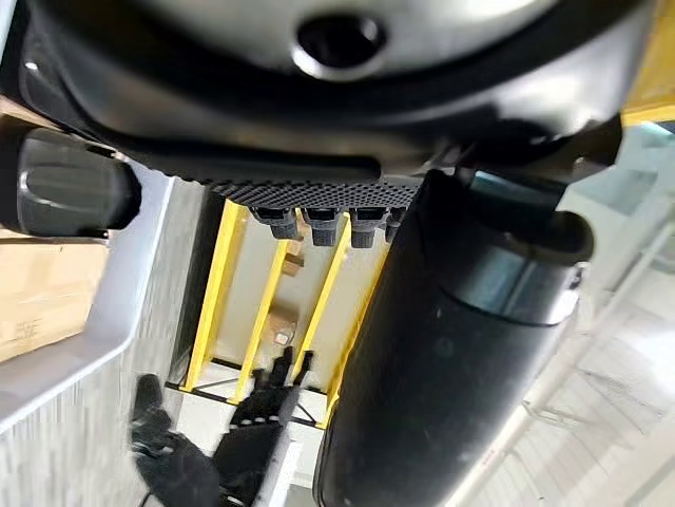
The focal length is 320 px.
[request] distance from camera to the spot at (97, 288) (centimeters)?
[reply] 60.1
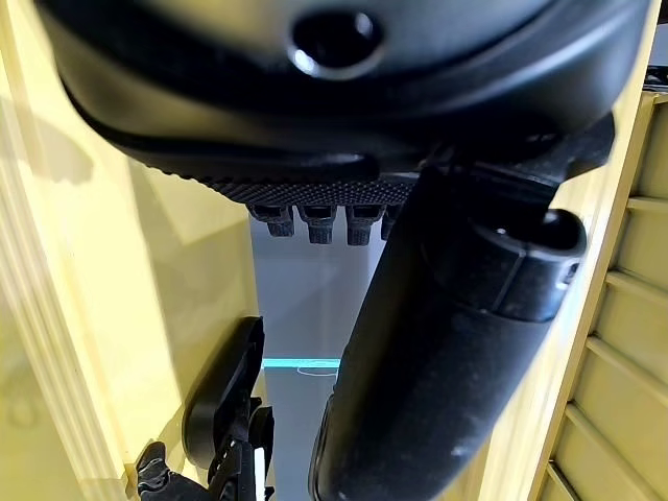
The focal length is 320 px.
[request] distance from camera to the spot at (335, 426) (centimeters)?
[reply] 8.5
